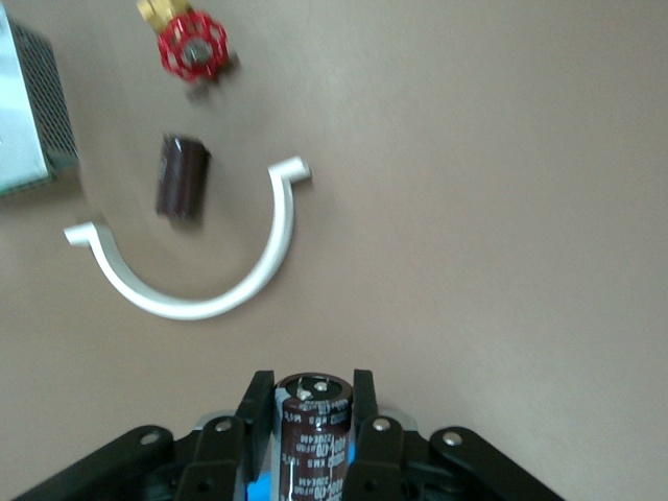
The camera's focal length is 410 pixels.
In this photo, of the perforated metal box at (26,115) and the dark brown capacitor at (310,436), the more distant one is the perforated metal box.
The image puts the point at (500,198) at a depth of 12 in.
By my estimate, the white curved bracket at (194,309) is 12 in from the camera.
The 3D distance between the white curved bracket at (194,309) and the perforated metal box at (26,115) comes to 8 in.
